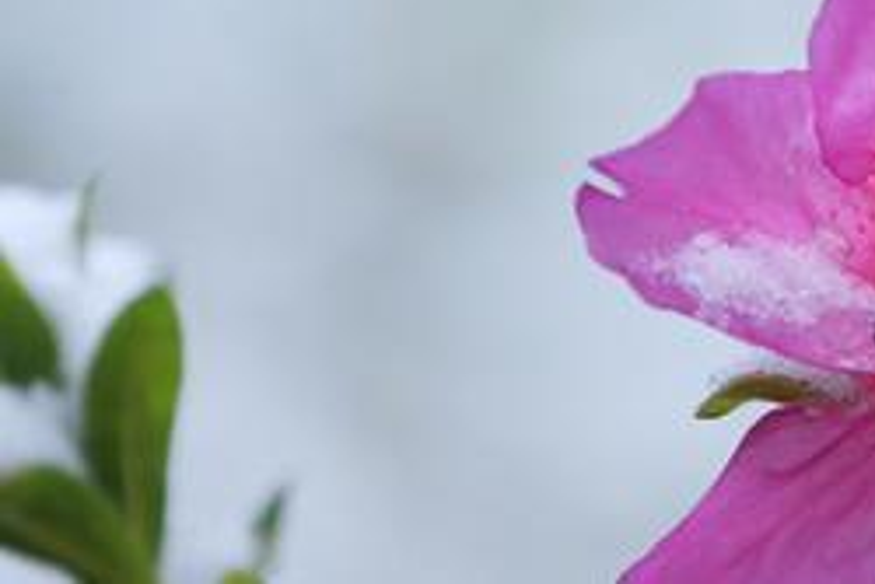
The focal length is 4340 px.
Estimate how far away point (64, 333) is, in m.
0.359
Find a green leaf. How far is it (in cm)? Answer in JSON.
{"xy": [134, 410], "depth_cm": 35.3}
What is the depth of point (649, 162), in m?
0.327
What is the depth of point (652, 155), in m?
0.327
